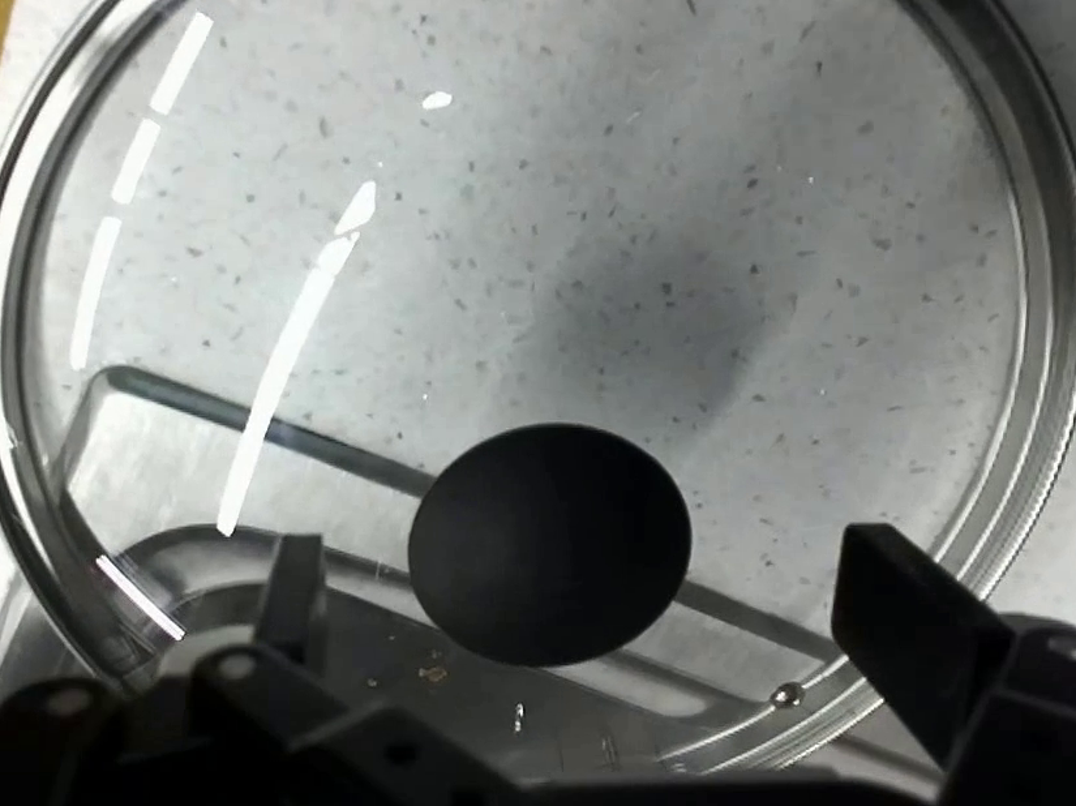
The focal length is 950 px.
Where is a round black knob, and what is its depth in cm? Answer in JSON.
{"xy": [547, 549], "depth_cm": 19.4}
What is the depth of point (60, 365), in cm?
25.1
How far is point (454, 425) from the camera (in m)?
0.259
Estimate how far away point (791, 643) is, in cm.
29.4
